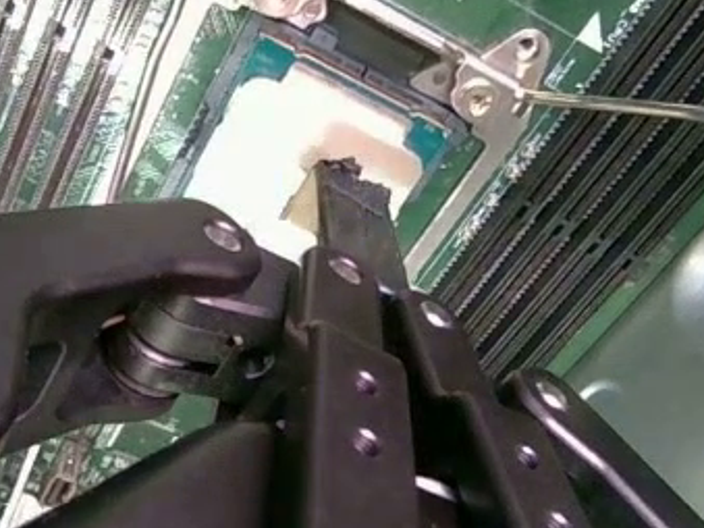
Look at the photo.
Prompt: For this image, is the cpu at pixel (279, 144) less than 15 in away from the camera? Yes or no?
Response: Yes

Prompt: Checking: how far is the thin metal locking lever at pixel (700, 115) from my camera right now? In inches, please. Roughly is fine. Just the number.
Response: 5

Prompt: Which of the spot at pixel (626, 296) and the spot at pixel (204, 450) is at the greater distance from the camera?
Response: spot at pixel (626, 296)

